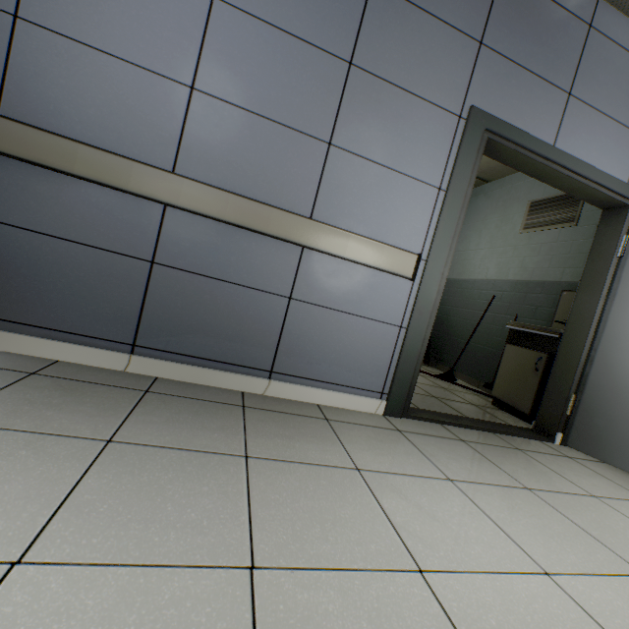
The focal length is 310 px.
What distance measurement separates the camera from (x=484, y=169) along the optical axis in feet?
16.3

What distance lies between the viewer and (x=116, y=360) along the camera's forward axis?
70.2 inches

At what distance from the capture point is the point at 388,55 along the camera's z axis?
6.41ft

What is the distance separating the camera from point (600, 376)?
2504mm

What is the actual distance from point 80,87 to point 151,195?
0.61 meters

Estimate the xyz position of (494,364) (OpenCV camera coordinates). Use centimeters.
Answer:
(251, 69, 438)

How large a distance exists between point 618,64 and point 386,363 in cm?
286

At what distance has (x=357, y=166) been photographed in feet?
6.55

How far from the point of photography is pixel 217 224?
6.04ft

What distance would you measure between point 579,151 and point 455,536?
2.83m

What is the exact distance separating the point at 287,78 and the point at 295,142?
354 millimetres

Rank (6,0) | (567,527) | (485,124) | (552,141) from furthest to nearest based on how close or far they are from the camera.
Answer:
(552,141), (485,124), (6,0), (567,527)

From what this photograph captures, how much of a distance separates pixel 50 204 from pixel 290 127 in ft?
4.47

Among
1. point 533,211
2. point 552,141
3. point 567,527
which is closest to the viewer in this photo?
point 567,527

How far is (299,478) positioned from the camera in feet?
4.01

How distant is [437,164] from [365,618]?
2.33 meters

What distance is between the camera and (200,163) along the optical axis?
1777 millimetres

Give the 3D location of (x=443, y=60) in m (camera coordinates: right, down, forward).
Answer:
(0.84, -1.65, 2.04)

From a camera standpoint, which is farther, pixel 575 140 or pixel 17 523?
pixel 575 140

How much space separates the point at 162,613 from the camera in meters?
0.64

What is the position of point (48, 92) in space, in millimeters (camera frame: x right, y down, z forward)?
(-1330, -1109, 1573)

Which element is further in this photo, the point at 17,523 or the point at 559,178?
the point at 559,178

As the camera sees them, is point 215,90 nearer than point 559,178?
Yes
